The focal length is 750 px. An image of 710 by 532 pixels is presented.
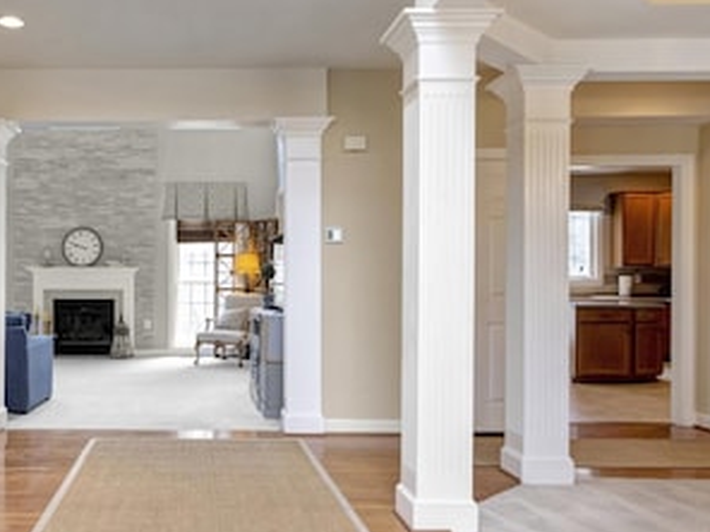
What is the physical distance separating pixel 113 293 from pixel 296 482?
6.89m

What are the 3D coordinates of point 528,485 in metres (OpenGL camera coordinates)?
(0.89, -1.17, -4.21)

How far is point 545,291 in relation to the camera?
14.2 feet

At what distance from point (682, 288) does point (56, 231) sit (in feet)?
25.4

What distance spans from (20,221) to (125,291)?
6.01 ft

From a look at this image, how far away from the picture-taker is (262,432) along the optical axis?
5.12 meters

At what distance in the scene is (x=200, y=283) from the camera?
421 inches

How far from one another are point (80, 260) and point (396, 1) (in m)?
7.58

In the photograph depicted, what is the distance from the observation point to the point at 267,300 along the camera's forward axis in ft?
29.7

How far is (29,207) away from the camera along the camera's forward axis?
10045 millimetres

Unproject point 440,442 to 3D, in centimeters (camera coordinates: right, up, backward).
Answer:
(34, -75, -332)

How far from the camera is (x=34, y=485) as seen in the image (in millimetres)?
3617

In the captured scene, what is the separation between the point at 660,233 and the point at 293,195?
17.1 feet

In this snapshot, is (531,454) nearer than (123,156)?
Yes

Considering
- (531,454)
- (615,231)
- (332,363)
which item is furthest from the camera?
(615,231)

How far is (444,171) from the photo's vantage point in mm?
3291

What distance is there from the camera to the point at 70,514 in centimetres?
319

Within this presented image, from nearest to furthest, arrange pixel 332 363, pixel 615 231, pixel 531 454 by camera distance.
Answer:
1. pixel 531 454
2. pixel 332 363
3. pixel 615 231

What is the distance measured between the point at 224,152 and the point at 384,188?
5964mm

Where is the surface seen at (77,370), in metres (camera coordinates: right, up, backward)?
(-3.22, -1.22, -8.29)

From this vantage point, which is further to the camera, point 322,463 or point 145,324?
point 145,324

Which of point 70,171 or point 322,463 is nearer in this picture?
point 322,463

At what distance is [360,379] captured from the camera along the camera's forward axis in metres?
5.28
